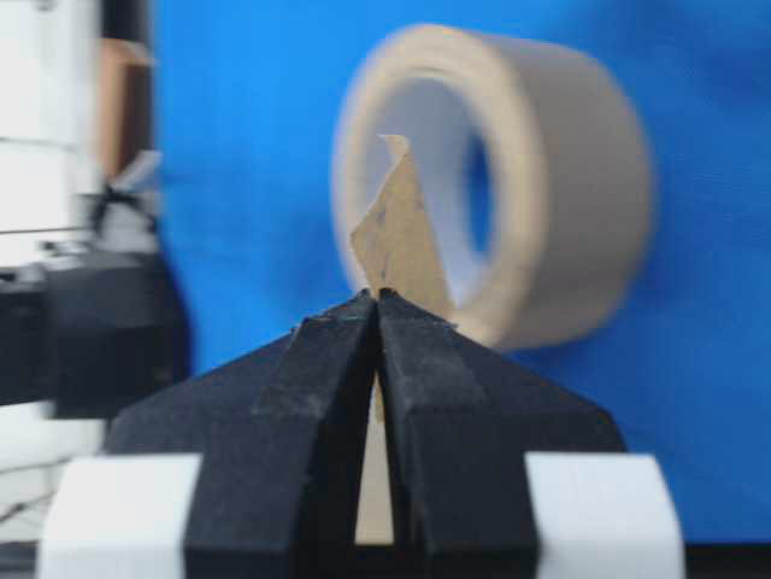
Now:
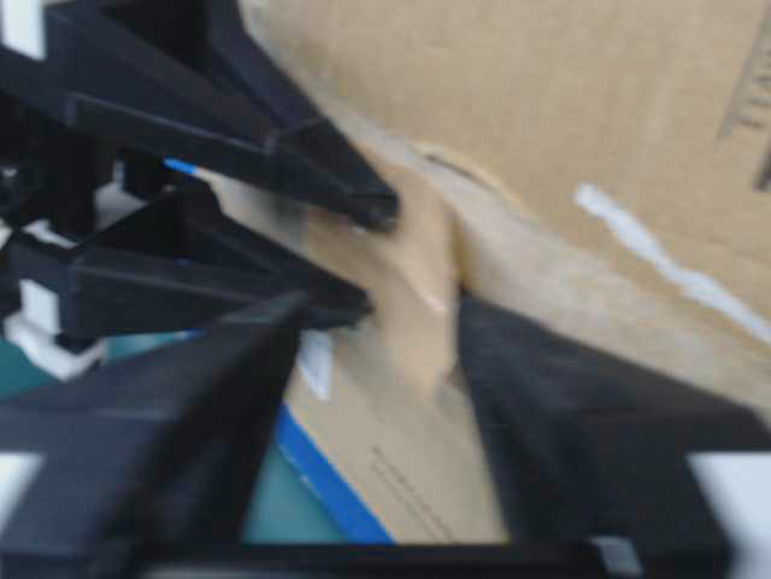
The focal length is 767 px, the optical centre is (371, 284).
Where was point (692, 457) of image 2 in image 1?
on the gripper
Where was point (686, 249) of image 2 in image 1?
out of view
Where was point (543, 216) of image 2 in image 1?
out of view
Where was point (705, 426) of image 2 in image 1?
on the gripper
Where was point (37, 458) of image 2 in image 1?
on the gripper
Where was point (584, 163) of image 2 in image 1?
out of view
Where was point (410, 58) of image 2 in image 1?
out of view
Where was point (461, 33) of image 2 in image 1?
out of view
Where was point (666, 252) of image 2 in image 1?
out of view
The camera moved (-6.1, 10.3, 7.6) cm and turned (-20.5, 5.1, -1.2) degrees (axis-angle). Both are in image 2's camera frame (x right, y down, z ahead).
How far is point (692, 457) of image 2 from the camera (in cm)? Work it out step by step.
Match in image 1: it moves with the camera, so can't triangulate
Estimated depth ≈ 7.2 cm
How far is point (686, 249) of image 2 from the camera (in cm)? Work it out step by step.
Match in image 1: out of view, so can't triangulate
Estimated depth ≈ 11.9 cm
